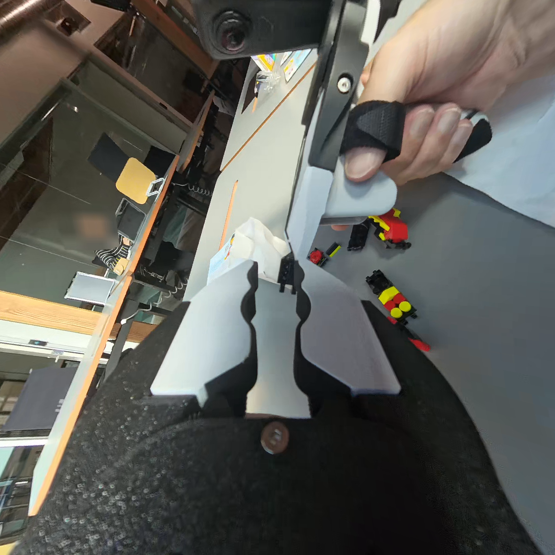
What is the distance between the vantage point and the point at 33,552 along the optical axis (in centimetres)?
3.9

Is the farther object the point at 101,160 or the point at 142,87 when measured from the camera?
the point at 142,87

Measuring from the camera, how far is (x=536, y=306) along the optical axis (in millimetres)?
135

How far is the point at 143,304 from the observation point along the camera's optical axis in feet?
6.081

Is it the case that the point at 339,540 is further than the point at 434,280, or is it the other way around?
the point at 434,280

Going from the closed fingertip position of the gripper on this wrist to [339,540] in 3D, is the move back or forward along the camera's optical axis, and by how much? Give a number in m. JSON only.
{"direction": "back", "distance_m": 0.107}

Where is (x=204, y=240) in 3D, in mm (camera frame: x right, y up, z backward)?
(-211, 108, -674)

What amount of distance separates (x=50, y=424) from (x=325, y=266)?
250.8 cm

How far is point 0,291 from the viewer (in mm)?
1717

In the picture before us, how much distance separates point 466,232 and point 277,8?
193 mm

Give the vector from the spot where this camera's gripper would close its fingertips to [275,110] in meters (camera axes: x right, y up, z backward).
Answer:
(-0.004, 0.438, -0.479)

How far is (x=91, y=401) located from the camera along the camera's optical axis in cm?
6.1

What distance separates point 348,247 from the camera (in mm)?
249

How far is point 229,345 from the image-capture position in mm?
76

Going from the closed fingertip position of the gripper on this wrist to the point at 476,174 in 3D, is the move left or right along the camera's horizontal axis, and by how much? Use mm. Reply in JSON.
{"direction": "right", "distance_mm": 155}

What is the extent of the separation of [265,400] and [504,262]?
9.87 inches

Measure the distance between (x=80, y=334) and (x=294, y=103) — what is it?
3.671 m

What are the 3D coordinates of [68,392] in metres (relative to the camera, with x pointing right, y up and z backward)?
(-1.528, -0.843, -1.704)

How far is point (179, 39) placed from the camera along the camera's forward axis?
3873mm

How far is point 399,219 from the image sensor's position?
212mm

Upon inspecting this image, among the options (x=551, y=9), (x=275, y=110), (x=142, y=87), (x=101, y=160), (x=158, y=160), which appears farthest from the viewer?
(x=142, y=87)

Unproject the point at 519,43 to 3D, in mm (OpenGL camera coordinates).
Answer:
(128, 123, -123)

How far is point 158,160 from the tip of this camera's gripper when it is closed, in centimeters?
388.6

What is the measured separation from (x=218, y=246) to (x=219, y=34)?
1.462 feet

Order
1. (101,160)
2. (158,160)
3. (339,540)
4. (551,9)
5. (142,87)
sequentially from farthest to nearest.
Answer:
(142,87) > (158,160) > (101,160) > (551,9) > (339,540)
